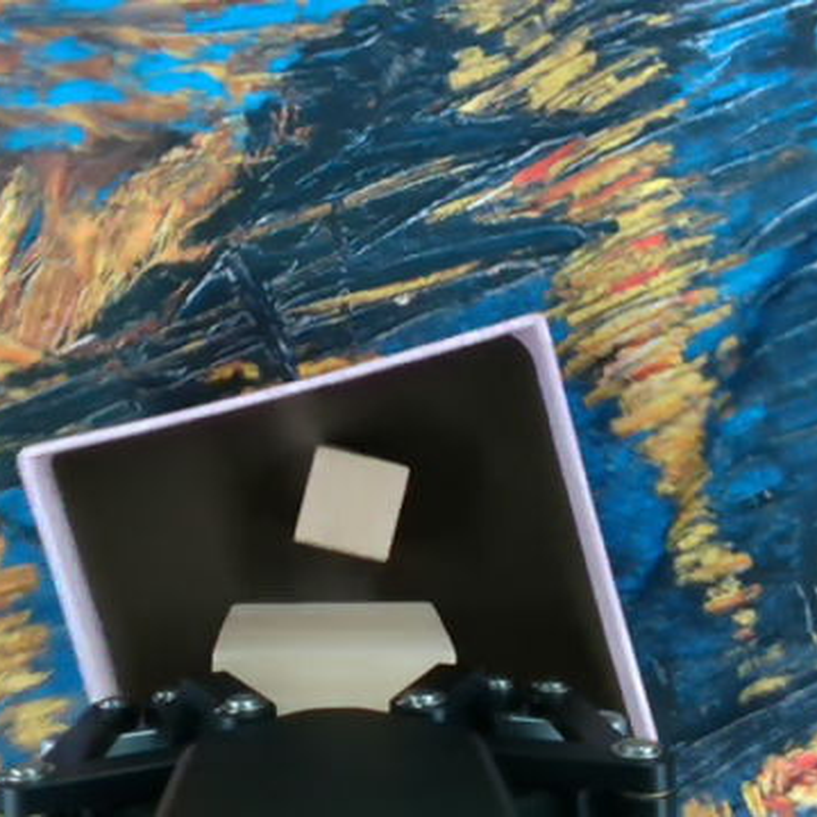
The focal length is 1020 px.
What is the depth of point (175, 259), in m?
0.341
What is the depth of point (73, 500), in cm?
31.6
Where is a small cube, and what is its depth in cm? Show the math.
Pixel: (355, 484)
Endpoints: (340, 550), (363, 458)
Size in the image = sqrt((363 - 340)^2 + (550 - 458)^2) = 95 px
Physical size ≈ 3.0 cm
Distance from the camera = focal length * physical size / size in the image = 1020 * 3.0 / 95 = 32.2 cm
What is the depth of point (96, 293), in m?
0.342
